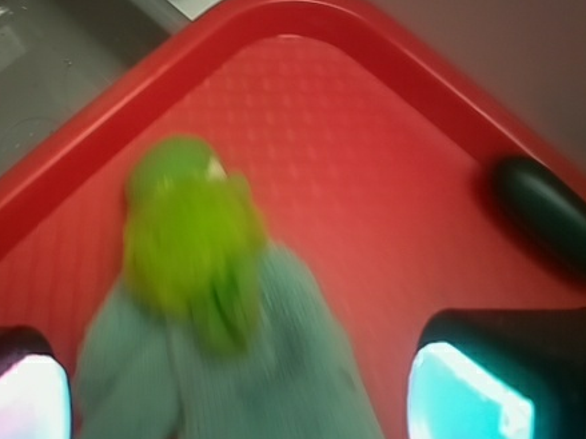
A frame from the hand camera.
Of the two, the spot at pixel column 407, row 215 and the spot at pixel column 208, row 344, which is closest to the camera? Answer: the spot at pixel column 208, row 344
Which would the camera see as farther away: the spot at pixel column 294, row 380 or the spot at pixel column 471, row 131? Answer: the spot at pixel column 471, row 131
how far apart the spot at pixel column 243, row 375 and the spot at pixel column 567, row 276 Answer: 14.8 centimetres
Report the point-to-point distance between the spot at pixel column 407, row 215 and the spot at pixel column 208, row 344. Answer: 10.1 centimetres
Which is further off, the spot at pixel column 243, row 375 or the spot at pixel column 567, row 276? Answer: the spot at pixel column 567, row 276
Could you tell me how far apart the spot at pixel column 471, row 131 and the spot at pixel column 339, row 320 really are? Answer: 10.5 centimetres
